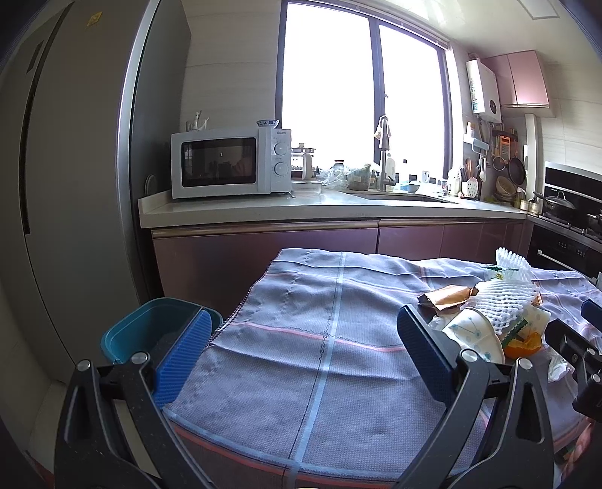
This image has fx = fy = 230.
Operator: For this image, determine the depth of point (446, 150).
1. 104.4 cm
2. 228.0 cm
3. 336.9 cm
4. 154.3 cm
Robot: 4
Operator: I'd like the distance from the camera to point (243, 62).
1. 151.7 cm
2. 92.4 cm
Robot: 2
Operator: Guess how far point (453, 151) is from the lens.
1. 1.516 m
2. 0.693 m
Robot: 1
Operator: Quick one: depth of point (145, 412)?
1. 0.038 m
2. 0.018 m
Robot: 1
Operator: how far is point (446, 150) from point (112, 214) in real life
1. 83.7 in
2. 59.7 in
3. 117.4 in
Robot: 1
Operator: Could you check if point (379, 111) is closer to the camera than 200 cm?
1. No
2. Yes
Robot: 2
